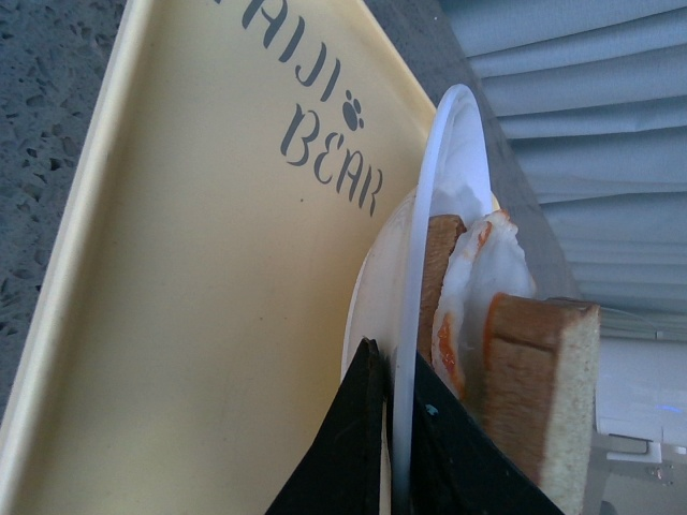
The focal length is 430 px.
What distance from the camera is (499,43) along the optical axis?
11.87 inches

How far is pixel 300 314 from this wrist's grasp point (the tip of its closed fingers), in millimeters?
51

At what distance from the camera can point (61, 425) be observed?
8.1 centimetres

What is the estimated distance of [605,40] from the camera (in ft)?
0.92

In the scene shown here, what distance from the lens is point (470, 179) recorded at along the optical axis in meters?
0.18

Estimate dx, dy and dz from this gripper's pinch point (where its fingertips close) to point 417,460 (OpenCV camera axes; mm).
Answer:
(3, 11, -32)

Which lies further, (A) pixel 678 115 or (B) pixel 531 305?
(A) pixel 678 115

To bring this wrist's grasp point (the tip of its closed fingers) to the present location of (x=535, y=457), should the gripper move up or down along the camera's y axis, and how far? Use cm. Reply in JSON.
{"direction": "down", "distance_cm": 3.0}

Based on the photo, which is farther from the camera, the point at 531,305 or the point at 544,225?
the point at 544,225

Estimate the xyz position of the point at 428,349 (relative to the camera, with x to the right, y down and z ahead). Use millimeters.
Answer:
(29, 29, 144)

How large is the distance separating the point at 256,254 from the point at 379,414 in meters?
0.07

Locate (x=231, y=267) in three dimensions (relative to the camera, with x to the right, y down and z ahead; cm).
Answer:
(-3.2, 0.1, 12.4)

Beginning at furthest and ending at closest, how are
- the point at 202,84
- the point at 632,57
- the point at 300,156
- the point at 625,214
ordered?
the point at 625,214 → the point at 632,57 → the point at 300,156 → the point at 202,84

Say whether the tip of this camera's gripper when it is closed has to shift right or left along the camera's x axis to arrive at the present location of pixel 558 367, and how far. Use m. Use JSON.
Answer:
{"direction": "right", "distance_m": 0.048}

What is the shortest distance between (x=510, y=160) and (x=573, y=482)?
0.36 meters

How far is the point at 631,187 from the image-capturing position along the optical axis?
1.505ft

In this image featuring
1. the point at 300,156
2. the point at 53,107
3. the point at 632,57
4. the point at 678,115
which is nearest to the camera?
the point at 53,107

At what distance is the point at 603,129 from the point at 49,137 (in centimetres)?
41.9

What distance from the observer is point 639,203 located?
54.2cm

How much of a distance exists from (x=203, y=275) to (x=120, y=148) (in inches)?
1.48

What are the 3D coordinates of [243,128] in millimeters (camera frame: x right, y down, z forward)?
(-30, -40, 128)

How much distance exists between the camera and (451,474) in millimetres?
61

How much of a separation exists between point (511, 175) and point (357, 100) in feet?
0.99

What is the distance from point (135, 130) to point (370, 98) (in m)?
0.12

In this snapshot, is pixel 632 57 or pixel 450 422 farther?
pixel 632 57

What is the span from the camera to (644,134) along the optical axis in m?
0.40

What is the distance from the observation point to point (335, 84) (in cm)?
16.6
